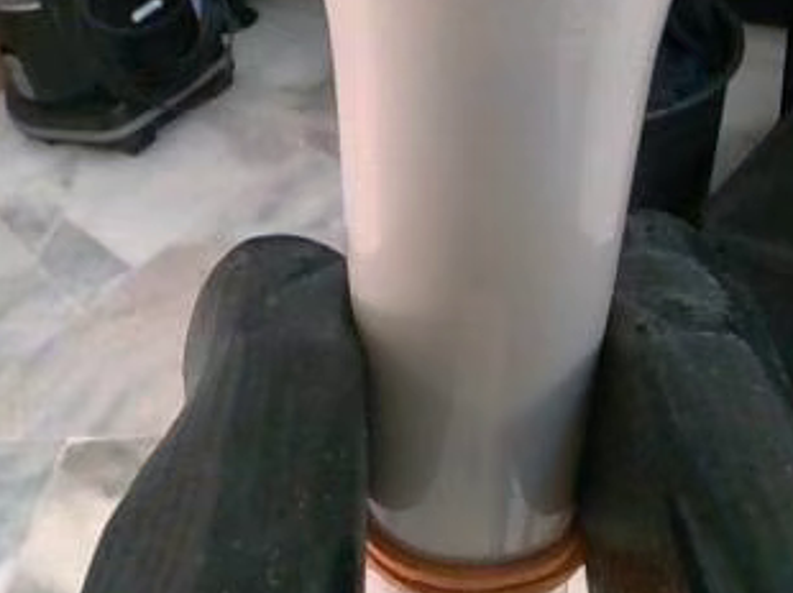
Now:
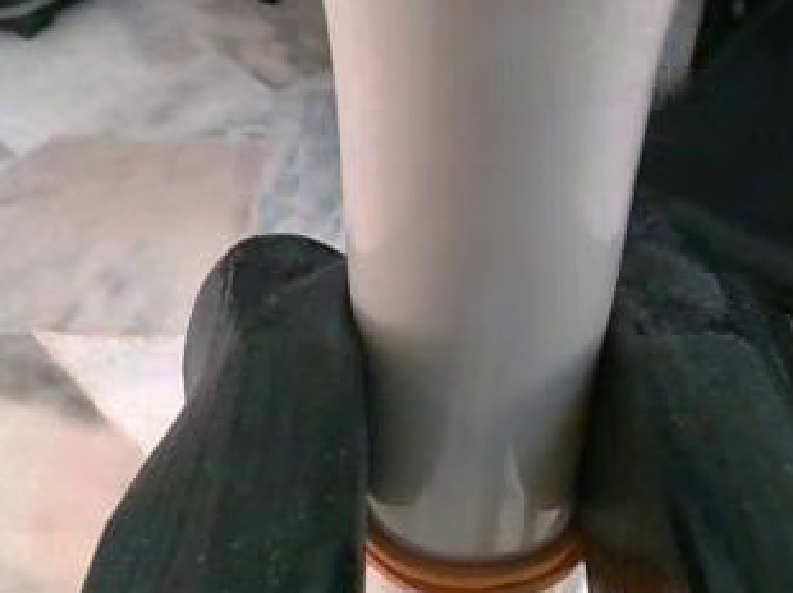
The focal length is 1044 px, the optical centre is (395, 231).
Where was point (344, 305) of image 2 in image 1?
on the gripper
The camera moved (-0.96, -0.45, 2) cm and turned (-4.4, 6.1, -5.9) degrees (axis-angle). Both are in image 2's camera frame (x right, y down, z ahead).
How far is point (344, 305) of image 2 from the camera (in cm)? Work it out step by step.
Match in image 1: it moves with the camera, so can't triangulate
Depth by eye ~ 8.3 cm
